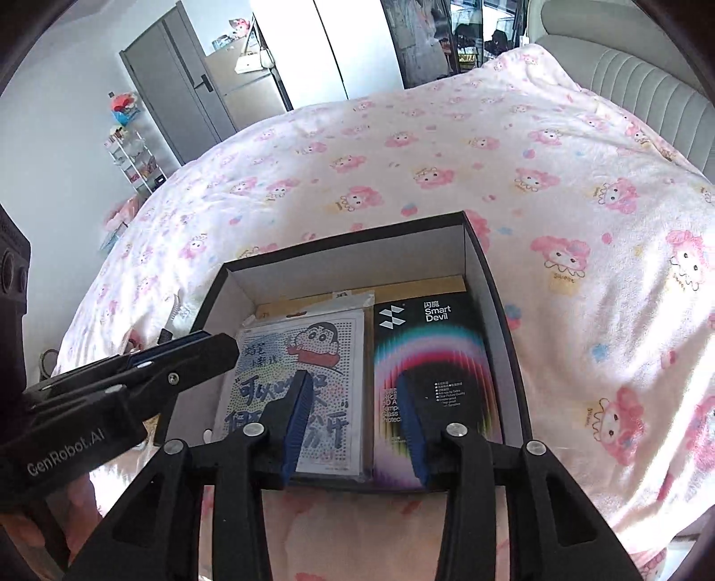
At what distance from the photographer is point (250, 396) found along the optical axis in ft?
0.896

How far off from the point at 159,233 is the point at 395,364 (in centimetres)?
81.2

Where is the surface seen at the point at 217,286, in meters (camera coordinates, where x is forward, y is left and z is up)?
(0.318, 0.170, 0.025)

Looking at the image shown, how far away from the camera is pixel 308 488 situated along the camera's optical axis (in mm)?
225

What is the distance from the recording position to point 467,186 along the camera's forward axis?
16.76 inches

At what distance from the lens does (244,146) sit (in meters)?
0.865

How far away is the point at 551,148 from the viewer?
372 mm

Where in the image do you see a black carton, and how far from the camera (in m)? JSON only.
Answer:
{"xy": [428, 357], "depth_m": 0.238}

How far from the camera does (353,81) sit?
138.4 cm

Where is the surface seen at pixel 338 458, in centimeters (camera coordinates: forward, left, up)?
(20.7, 1.3, -12.9)

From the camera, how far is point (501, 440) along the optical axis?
0.171 meters

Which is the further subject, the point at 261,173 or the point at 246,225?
the point at 261,173

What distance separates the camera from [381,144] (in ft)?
1.990

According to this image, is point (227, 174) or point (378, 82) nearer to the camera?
point (227, 174)

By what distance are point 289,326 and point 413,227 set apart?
17.7 cm

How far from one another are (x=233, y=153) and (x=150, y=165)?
1.891 metres

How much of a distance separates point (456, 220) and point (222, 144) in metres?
1.263

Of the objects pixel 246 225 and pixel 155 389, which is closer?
pixel 155 389
